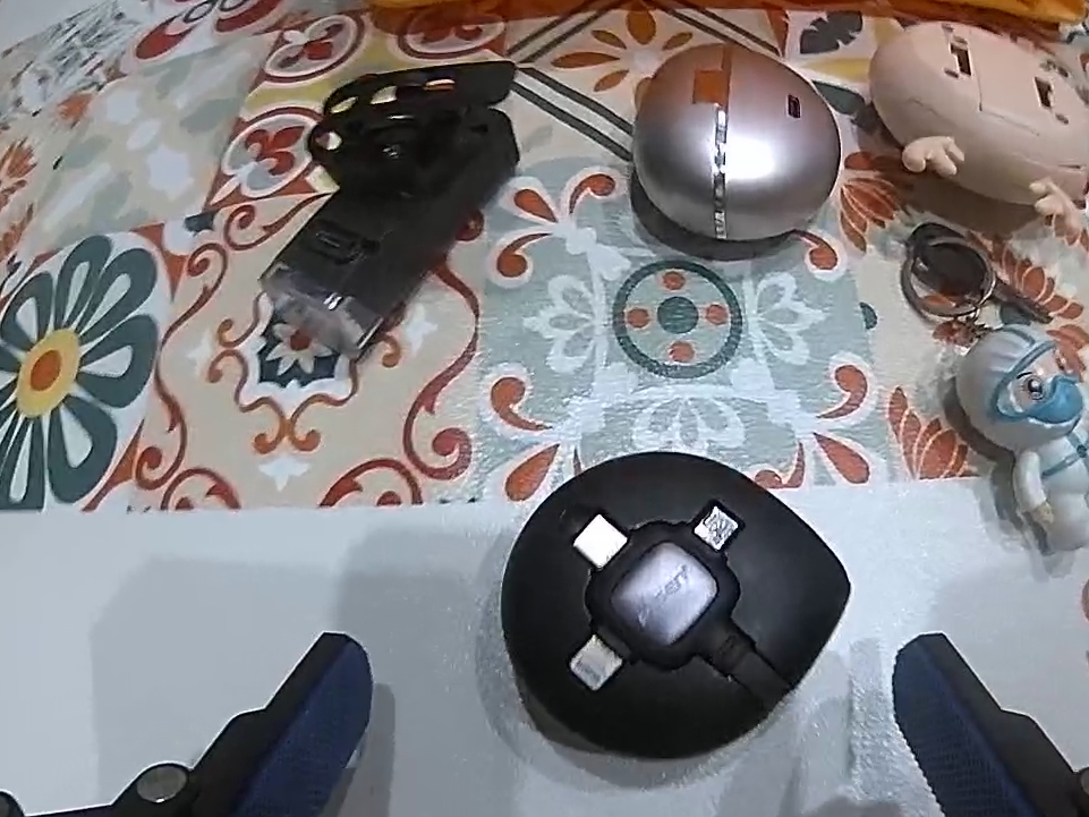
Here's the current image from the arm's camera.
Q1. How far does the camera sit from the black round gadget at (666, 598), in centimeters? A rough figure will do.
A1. Maybe 11 centimeters.

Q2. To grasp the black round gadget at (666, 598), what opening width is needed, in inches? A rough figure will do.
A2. Approximately 2 inches.

